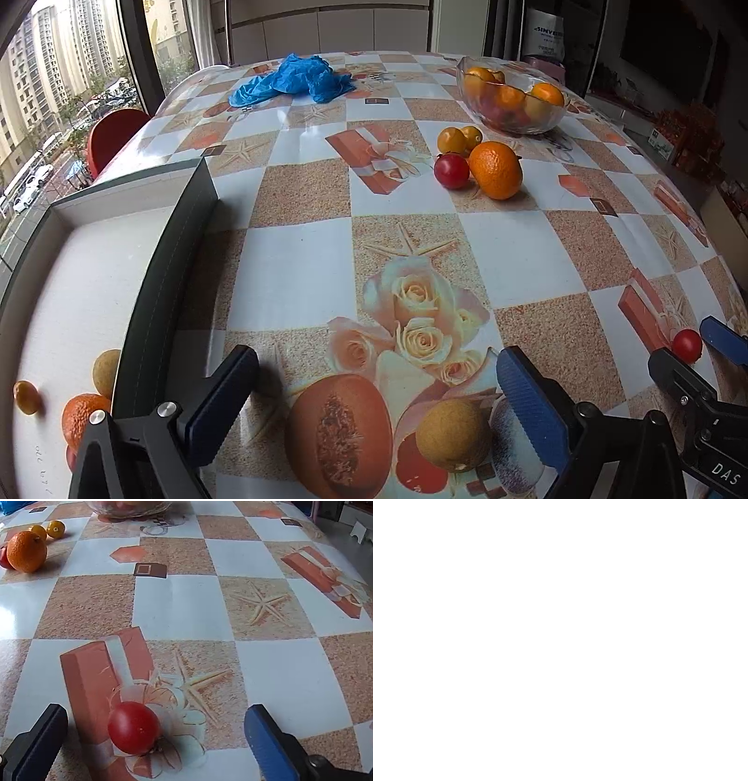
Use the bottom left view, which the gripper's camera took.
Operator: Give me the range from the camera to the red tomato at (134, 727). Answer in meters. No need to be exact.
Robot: 0.09 m
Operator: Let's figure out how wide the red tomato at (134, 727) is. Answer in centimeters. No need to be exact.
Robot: 2 cm
